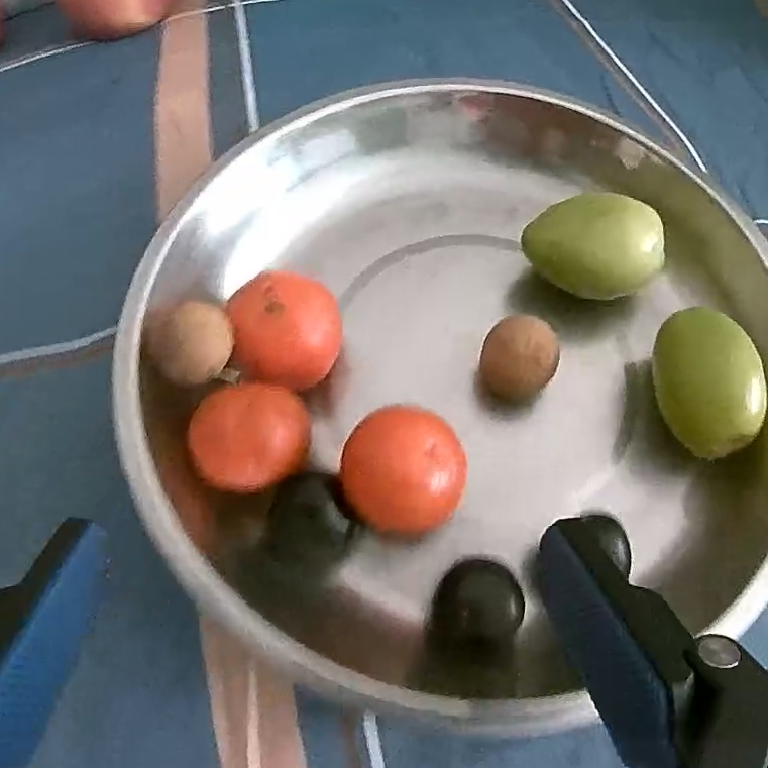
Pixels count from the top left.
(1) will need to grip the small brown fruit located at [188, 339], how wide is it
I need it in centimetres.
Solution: 2.6
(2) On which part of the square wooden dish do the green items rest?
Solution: The dish is round and metallic rather than square and wooden, and the green items rest on its right side.
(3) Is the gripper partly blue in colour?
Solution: Yes, it is partly blue.
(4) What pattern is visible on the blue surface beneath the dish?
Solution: The blue surface is marked with thin white lines and a wider pinkish-tan stripe.
